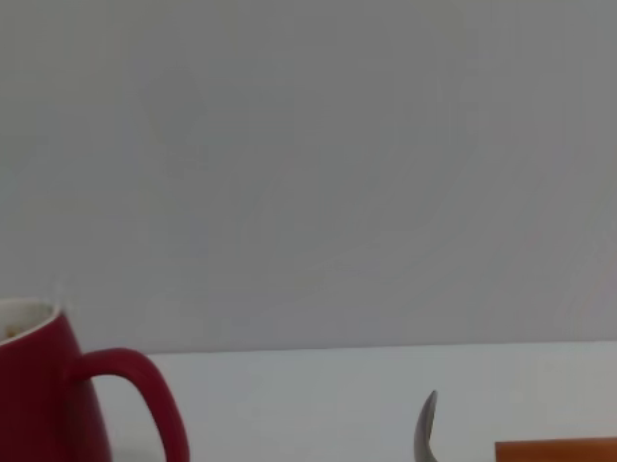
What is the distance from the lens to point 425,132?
1.448 ft

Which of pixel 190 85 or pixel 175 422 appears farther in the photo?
pixel 190 85

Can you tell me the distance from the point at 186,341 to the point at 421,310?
0.152 metres

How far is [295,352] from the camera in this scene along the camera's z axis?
0.493m

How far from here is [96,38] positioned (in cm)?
46.6

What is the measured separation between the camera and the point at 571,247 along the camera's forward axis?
1.455ft

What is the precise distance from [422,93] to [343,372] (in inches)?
6.25

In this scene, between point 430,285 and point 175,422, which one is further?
point 430,285

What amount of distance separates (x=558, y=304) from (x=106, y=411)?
0.833 ft

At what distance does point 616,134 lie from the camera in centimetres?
42.2

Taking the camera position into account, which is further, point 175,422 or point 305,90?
point 305,90

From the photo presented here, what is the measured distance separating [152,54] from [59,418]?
0.238 m

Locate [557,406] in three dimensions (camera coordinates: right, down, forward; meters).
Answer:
(0.115, 0.081, 0.381)

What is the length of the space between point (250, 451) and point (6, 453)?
125mm

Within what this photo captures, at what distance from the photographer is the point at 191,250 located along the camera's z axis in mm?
496

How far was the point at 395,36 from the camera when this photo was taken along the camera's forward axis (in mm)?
429

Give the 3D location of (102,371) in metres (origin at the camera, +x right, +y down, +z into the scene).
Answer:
(-0.074, 0.051, 0.296)

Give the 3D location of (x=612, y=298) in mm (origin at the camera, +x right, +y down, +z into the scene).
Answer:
(165, 37, 446)

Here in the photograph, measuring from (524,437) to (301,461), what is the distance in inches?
3.81

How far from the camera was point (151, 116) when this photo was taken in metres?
0.473

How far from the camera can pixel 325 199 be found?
0.465m
